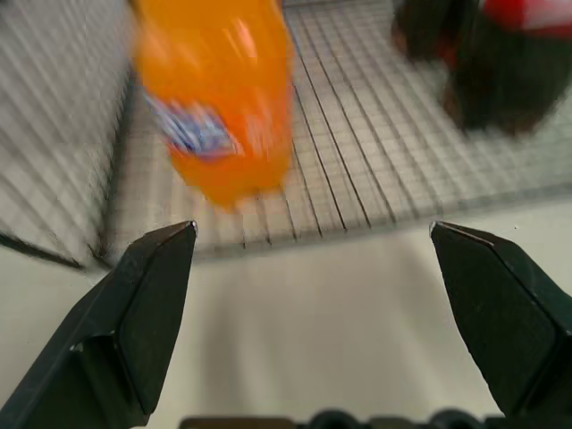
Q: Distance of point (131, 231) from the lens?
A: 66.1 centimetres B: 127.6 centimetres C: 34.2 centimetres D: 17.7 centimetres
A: D
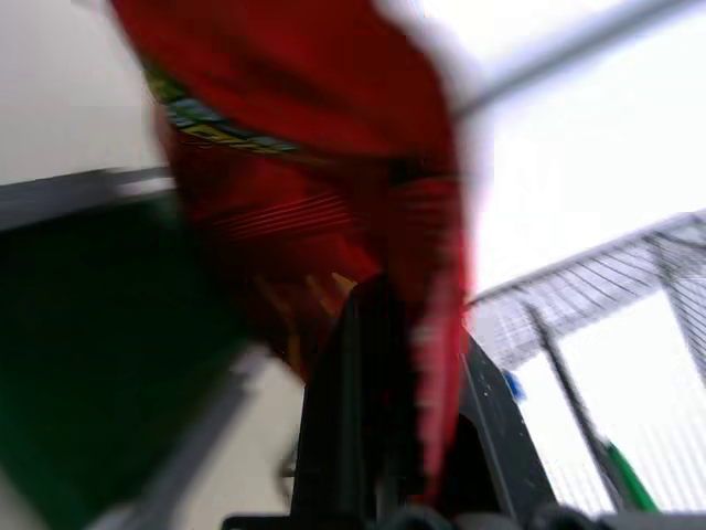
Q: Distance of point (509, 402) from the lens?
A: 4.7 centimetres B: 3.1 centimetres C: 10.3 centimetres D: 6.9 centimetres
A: D
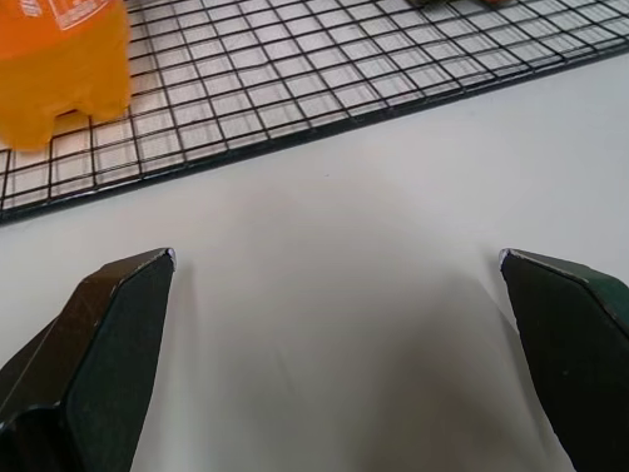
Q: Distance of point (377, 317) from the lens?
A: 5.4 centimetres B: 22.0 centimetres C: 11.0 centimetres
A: C
